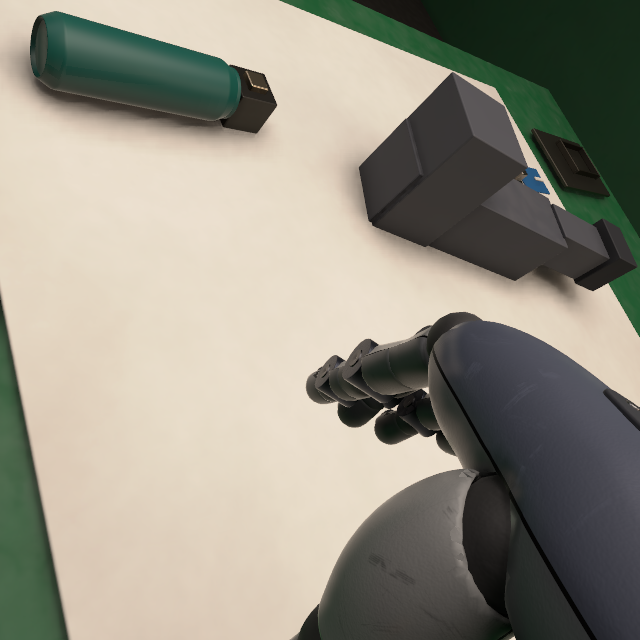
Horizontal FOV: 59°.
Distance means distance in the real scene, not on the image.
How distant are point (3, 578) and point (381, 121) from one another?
709 mm

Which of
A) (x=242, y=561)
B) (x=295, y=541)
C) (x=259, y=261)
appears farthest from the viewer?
(x=259, y=261)

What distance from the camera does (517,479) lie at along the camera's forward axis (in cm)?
9.0

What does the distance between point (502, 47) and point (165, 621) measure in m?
3.460

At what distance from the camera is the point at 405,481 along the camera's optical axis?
510 mm

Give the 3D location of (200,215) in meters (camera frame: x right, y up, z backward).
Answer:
(-0.109, 0.095, -0.515)

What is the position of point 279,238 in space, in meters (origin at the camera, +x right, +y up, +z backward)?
(-0.041, 0.082, -0.564)

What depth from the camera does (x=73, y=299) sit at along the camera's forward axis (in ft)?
1.324

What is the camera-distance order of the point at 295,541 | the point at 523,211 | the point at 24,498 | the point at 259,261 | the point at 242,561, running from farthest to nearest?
1. the point at 523,211
2. the point at 259,261
3. the point at 295,541
4. the point at 242,561
5. the point at 24,498

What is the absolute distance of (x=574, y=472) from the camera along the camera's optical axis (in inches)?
3.31

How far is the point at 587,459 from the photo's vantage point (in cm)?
8.5

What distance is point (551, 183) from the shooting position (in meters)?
1.133

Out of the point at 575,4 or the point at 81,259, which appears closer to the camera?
the point at 81,259

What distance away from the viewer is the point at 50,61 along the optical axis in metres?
0.444

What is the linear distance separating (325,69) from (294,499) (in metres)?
0.601

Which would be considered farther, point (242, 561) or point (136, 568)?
point (242, 561)

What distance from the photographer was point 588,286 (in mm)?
870

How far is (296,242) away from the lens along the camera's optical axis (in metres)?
0.576

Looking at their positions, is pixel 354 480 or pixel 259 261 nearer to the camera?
pixel 354 480

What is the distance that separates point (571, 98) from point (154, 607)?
124.90 inches

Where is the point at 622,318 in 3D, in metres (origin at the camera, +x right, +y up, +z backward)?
(0.537, 0.003, -1.000)

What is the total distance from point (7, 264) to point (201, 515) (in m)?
0.218

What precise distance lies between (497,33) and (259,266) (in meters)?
3.231
